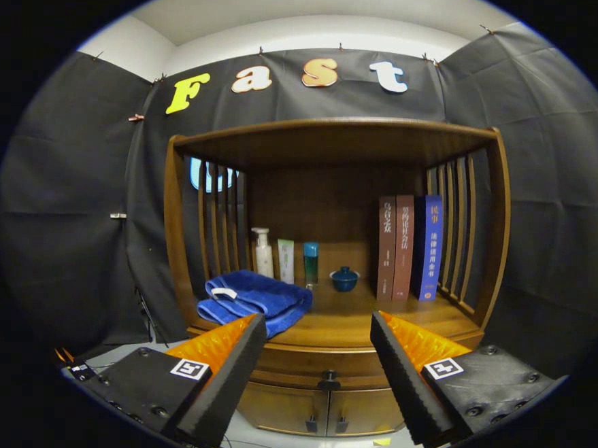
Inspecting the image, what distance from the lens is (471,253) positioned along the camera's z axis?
1.063ft

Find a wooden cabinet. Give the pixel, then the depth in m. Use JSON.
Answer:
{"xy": [333, 142], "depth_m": 0.363}

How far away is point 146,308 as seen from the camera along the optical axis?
3.496ft

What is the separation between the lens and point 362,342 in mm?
305

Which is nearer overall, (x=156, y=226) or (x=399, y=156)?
(x=399, y=156)

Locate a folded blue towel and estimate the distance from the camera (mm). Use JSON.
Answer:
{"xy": [252, 300], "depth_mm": 375}

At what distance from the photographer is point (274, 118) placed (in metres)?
0.99

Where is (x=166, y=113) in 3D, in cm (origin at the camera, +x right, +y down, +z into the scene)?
(-84.2, -77.2, 102.6)

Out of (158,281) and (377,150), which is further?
(158,281)

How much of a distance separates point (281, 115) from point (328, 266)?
0.85 meters

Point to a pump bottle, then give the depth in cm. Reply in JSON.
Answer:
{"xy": [264, 252], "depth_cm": 57.5}

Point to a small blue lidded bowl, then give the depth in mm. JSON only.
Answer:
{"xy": [345, 279], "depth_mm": 517}

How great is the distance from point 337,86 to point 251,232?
97.3cm

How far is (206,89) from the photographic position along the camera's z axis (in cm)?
102.2

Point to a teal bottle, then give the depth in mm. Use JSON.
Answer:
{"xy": [311, 263], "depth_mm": 557}

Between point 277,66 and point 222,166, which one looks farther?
point 277,66

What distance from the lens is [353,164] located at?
554 millimetres

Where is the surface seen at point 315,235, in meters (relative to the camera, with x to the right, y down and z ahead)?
(0.047, 0.039, 0.647)

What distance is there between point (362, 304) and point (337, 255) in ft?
0.71

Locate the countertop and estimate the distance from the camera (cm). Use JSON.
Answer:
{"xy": [349, 319], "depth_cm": 39.0}

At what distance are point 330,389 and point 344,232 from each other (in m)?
0.47

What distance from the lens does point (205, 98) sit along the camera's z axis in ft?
3.35

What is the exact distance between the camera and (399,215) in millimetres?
433
